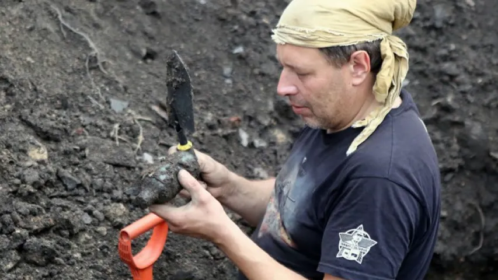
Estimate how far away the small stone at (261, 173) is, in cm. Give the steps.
Endpoints: (253, 171), (268, 174)
Actual size ≈ 9.7 cm
Apparent size = sqrt((268 - 253)^2 + (174 - 171)^2) = 15 px
Focal length ≈ 1250 px
Distance from the camera = focal length * actual size / apparent size = 1250 * 9.7 / 15 = 808.3 cm
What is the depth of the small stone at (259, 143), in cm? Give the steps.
Endpoints: (252, 143), (267, 143)
Actual size ≈ 9.3 cm
Apparent size = 267 - 252 = 15 px
Distance from the camera = focal length * actual size / apparent size = 1250 * 9.3 / 15 = 775.0 cm
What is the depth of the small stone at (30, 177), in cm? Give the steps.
Endpoints: (21, 176), (40, 176)
Actual size ≈ 8.7 cm
Apparent size = 40 - 21 = 19 px
Distance from the camera = focal length * actual size / apparent size = 1250 * 8.7 / 19 = 572.4 cm
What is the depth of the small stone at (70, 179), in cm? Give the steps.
Endpoints: (58, 168), (76, 188)
Actual size ≈ 12.7 cm
Apparent size = sqrt((76 - 58)^2 + (188 - 168)^2) = 27 px
Distance from the camera = focal length * actual size / apparent size = 1250 * 12.7 / 27 = 588.0 cm
